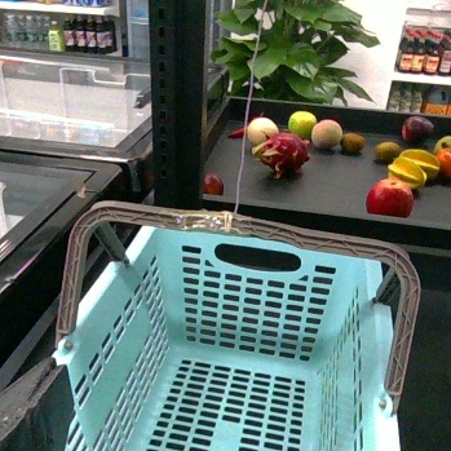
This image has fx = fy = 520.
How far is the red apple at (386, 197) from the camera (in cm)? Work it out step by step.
True size ~ 9.2 cm
Endpoints: (367, 197), (412, 197)
Apparent size = 412 - 367 = 45 px
Distance from the camera = focal length * true size / apparent size = 520 * 9.2 / 45 = 106.3 cm
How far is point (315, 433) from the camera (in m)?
0.618
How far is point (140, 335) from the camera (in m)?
0.606
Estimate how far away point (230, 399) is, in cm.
66.2
